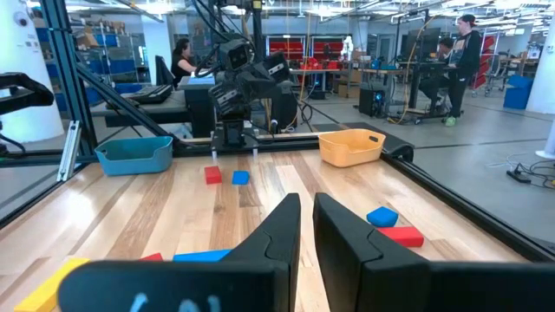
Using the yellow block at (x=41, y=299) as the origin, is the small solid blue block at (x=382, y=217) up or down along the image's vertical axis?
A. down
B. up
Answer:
B. up
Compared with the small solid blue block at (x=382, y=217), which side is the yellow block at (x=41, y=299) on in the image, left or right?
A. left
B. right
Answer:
A. left
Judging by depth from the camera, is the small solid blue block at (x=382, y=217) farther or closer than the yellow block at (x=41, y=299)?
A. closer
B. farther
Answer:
B. farther
